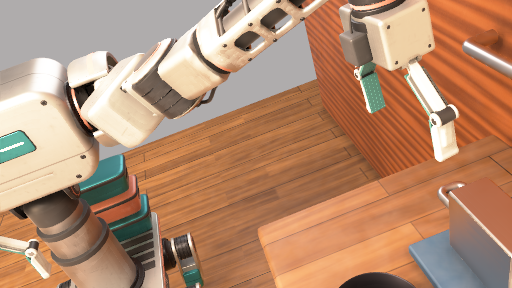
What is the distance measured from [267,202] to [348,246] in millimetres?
1428

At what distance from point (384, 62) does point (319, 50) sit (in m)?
1.935

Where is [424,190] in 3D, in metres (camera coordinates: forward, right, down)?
(0.881, 0.338, 0.093)

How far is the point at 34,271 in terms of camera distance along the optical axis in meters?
2.320

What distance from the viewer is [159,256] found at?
54.28 inches

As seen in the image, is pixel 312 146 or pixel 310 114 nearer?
pixel 312 146

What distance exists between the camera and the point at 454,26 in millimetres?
1079

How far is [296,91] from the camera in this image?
9.916 ft

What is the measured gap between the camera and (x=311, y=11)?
50.2 cm

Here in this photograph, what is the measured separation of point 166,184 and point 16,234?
946 mm

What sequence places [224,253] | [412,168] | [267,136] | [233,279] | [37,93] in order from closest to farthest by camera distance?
[37,93]
[412,168]
[233,279]
[224,253]
[267,136]

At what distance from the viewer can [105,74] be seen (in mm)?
882

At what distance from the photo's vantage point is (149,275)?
1328 millimetres

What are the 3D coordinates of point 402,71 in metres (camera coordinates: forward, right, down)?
(1.461, 0.487, -0.241)

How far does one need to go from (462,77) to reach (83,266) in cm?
110.4

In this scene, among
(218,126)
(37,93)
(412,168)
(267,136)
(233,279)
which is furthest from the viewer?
(218,126)

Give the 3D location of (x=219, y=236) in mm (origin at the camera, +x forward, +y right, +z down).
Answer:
(2151, -179, 452)

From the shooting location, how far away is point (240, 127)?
9.388 feet

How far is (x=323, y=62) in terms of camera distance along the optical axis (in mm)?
2375

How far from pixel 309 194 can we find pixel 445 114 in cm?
176.0

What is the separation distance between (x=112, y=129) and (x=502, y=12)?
2.624 feet

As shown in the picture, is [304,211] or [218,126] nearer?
[304,211]

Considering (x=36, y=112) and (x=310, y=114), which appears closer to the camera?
(x=36, y=112)
